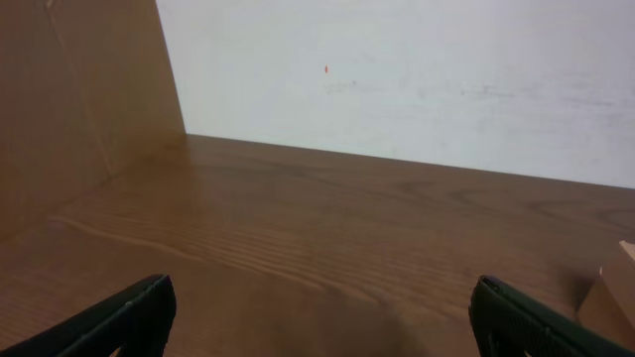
[request] Does the point at 300,254 sit beyond the 800 millimeters mark from the camera? Return JSON.
[reply] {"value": false}
[request] what is distance between the point at 255,304 and the point at 249,80
Measure in mm. Return JSON.
[reply] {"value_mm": 463}
[request] Let me know whether the point at 249,80 is farther from the camera than 1000 millimeters. Return JSON.
[reply] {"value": false}
[request] Looking at this photo, is the point at 392,66 or the point at 255,304 farther from where the picture was taken? Return JSON.
[reply] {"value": "point at 392,66"}
[request] Could you figure out which of the point at 220,60 and the point at 405,292 is farther away? Return JSON.
[reply] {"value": "point at 220,60"}
[request] please estimate depth for the point at 482,242
Measure in mm. Return JSON.
[reply] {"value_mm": 434}
